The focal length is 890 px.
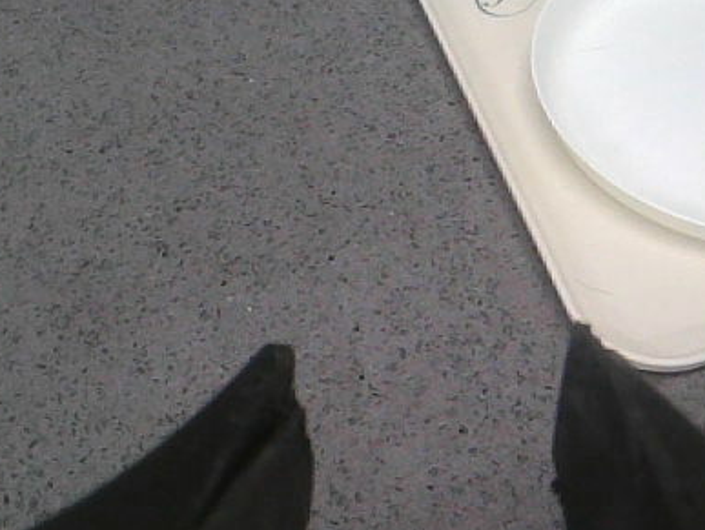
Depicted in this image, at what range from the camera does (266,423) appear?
0.334 ft

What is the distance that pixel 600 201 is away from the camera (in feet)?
1.137

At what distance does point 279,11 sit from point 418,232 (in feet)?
0.496

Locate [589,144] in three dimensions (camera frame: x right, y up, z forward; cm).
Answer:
(9.8, 5.0, 36.0)

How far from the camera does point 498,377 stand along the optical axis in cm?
31.0

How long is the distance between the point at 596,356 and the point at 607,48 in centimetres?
31.1

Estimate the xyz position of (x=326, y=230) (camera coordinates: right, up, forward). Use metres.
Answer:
(-0.010, 0.014, 0.354)

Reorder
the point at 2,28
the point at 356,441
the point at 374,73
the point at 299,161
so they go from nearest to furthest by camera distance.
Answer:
1. the point at 356,441
2. the point at 299,161
3. the point at 374,73
4. the point at 2,28

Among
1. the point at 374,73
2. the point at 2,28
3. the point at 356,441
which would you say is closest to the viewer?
the point at 356,441

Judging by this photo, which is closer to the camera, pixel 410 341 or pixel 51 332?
pixel 410 341

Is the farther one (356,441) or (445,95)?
(445,95)

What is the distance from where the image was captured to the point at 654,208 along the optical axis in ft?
1.074

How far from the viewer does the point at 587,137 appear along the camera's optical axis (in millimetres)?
363

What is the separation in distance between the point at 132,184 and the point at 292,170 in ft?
0.217

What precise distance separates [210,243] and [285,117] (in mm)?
71

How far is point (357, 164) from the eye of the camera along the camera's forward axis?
37.2 centimetres

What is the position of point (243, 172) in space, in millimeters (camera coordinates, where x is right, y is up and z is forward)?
(-45, 39, 377)

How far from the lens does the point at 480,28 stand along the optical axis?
1.344 ft

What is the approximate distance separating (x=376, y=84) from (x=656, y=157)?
12.7 cm

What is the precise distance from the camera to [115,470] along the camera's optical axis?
12.15 inches

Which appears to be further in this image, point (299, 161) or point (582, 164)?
point (299, 161)

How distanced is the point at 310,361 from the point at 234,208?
0.259 ft

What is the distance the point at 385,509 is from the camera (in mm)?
289
